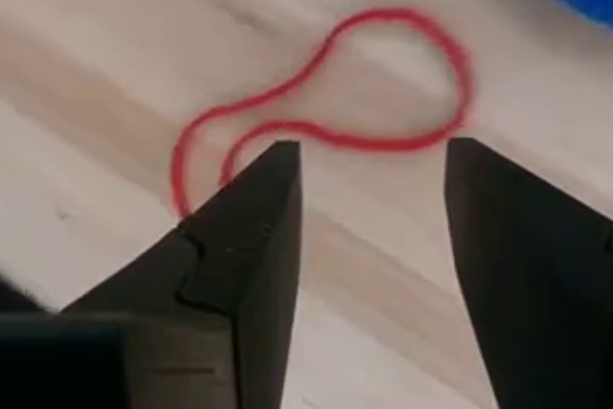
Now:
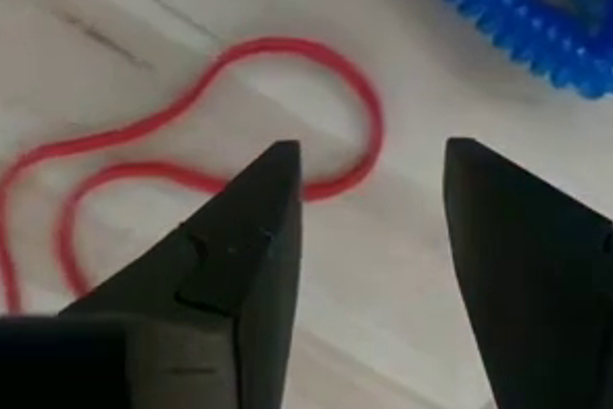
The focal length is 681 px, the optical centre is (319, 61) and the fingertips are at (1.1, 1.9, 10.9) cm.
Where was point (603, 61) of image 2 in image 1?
out of view
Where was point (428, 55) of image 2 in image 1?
[502, 12]
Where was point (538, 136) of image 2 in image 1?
[612, 80]
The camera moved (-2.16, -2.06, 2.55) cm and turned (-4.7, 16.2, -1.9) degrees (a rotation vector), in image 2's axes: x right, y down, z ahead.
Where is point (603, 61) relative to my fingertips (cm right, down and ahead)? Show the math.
In image 1: out of view, so can't triangulate
Depth by eye: about 11.0 cm
Right of the camera = (x - centre x) * depth / focal length = (603 - 319) * 11.0 / 681 = 4.6 cm
Down from the camera = (y - centre y) * depth / focal length = (61 - 61) * 11.0 / 681 = 0.0 cm
Offset = (right, down, depth) - fingertips = (4.6, 0.0, 11.0) - (1.1, 1.9, 10.9) = (3.5, -1.9, 0.1) cm
Between the fingers? maybe
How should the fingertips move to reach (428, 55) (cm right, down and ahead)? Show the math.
In image 1: (502, 12)
Lens distortion: small
Corrected for the turn = (502, 12) rotated by (4.7, -16.2, 1.9) degrees = (308, -39)
Disparity in x = 308 - 428 = -120 px
Pixels from centre = 308 - 319 = -11 px
Depth = (focal length * move right - pixels from centre * move ahead) / disparity = (681 * (-2.16) - (-11) * 2.55) / (-120) = (-1470.96 - (-28.05)) / (-120) = -1442.91 / (-120) = 12.0 cm
Right of the camera = (x - centre x) * depth / focal length = (428 - 319) * 12.0 / 681 = 1.9 cm
Down from the camera = (y - centre y) * depth / focal length = (55 - 61) * 12.0 / 681 = -0.1 cm
Offset = (right, down, depth) - fingertips = (1.9, -0.1, 12.0) - (1.1, 1.9, 10.9) = (0.8, -2.0, 1.1) cm
Between the fingers? no
